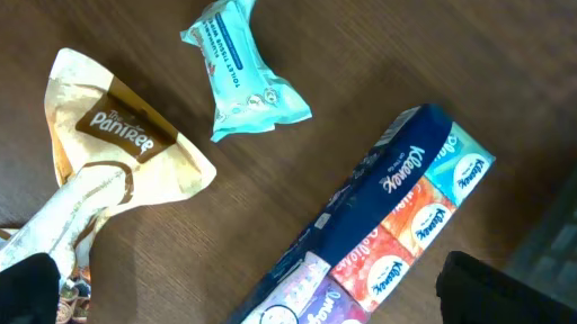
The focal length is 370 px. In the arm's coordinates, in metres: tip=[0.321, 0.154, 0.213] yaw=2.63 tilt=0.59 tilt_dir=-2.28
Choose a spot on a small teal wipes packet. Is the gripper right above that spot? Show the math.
Small teal wipes packet: pixel (258, 102)
Where the gripper would land: (227, 214)
Error right in the image: about 0.020 m
Error up in the image: about 0.088 m
Image right, in the arm's axes = (cos(yaw), sin(yaw)) = (cos(2.63), sin(2.63)) = (-0.872, 0.490)
Image up, in the arm's axes = (-sin(yaw), cos(yaw)) = (-0.490, -0.872)
Move = error right * image right + error up * image up = 0.020 * (-0.872, 0.490) + 0.088 * (-0.490, -0.872) = (-0.061, -0.067) m
Goal = tip + move = (0.321, 0.154) + (-0.061, -0.067) = (0.260, 0.087) m
Distance to move = sqrt((-0.061)^2 + (-0.067)^2) = 0.091 m
Lined up (within 0.02 m)? 0.091 >= 0.02, so no
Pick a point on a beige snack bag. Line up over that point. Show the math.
Beige snack bag: pixel (131, 165)
Where the gripper would land: (227, 214)
Error right in the image: about -0.073 m
Error up in the image: about 0.038 m
Image right, in the arm's axes = (cos(yaw), sin(yaw)) = (cos(2.63), sin(2.63)) = (-0.872, 0.490)
Image up, in the arm's axes = (-sin(yaw), cos(yaw)) = (-0.490, -0.872)
Move = error right * image right + error up * image up = -0.073 * (-0.872, 0.490) + 0.038 * (-0.490, -0.872) = (0.045, -0.069) m
Goal = tip + move = (0.321, 0.154) + (0.045, -0.069) = (0.366, 0.085) m
Distance to move = sqrt(0.045^2 + (-0.069)^2) = 0.082 m
Lined up already (within 0.02 m)? 0.082 >= 0.02, so no
